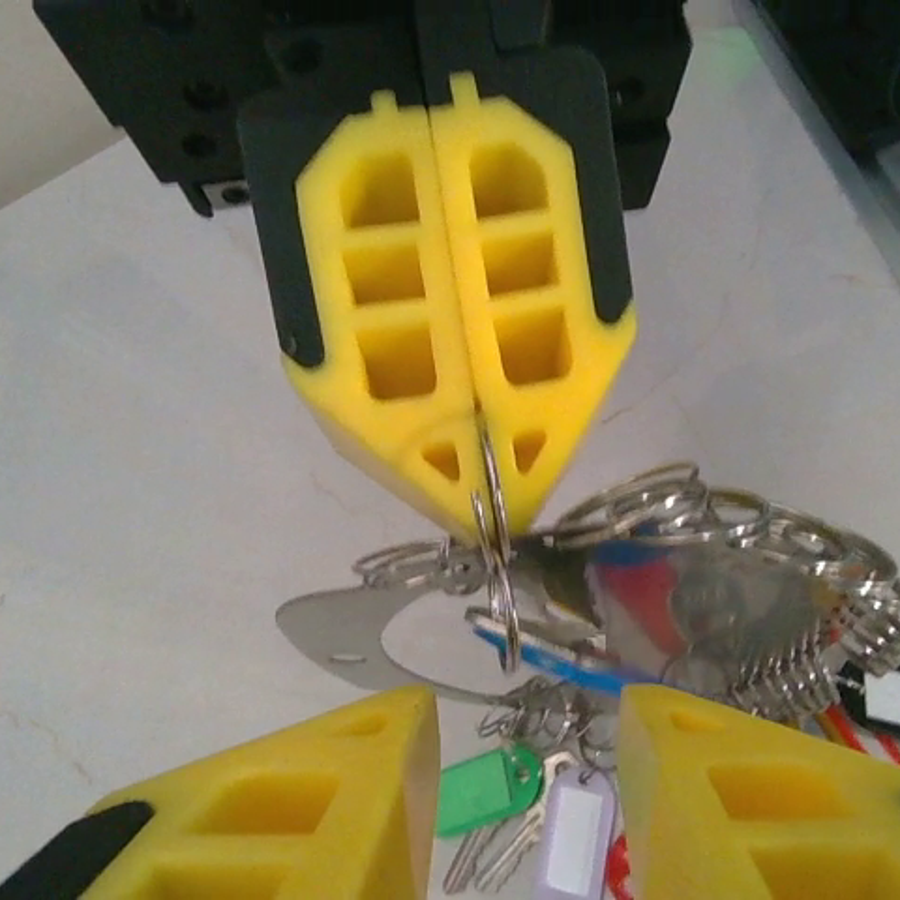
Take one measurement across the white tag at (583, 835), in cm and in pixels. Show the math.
True span ≈ 2.3 cm
Edges: (542, 829), (610, 839)
Apparent span = √((610 - 542)² + (839 - 829)²) = 69 px
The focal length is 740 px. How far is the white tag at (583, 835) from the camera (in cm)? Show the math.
Depth = focal length × true span / apparent span = 740 × 2.3 / 69 = 24.7 cm
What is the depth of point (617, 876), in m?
0.227
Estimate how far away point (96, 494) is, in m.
0.415
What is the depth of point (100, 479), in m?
0.419
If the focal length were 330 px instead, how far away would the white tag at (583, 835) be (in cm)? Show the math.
Depth = focal length × true span / apparent span = 330 × 2.3 / 69 = 11.0 cm
